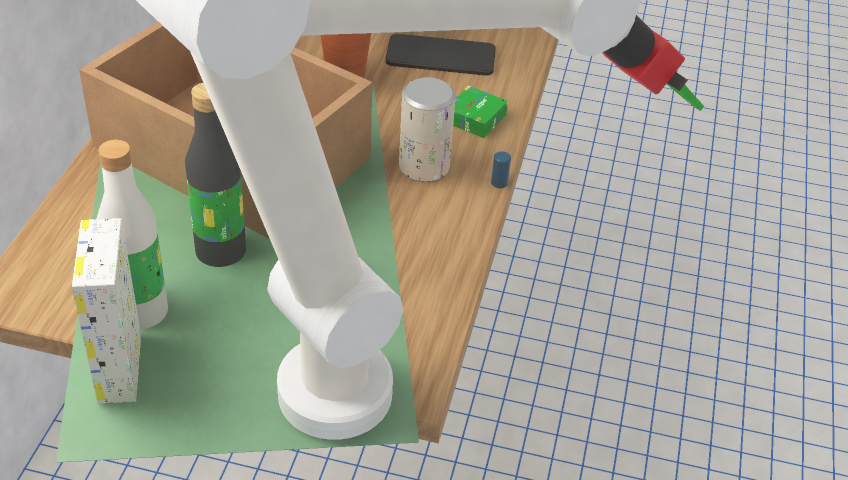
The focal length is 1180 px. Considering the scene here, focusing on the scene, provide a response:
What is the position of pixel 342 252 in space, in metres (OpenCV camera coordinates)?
(-0.073, 0.011, 1.053)

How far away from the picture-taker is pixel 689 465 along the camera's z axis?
2.195 metres

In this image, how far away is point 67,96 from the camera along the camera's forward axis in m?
1.993

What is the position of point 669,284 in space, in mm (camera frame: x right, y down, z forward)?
(532, 96, 2545)

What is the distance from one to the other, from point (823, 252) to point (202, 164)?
70.22 inches

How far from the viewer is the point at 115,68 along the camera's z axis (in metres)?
1.481

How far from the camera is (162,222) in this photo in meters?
1.427

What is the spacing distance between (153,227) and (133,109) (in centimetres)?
25.7

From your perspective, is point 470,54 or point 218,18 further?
point 470,54

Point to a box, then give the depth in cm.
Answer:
(478,111), 158.3 cm

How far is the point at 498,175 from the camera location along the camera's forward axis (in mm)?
1491

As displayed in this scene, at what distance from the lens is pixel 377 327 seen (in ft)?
3.698

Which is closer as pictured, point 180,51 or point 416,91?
point 416,91

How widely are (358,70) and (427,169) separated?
221 millimetres

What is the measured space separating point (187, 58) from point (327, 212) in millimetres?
674

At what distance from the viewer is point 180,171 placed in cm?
144.3

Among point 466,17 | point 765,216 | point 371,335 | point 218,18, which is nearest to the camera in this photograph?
point 218,18

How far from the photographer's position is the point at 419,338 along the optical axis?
4.301ft
